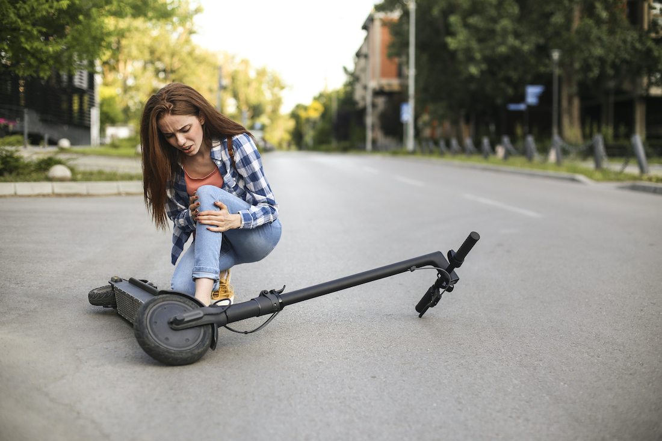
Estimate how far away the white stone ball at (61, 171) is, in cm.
998.4
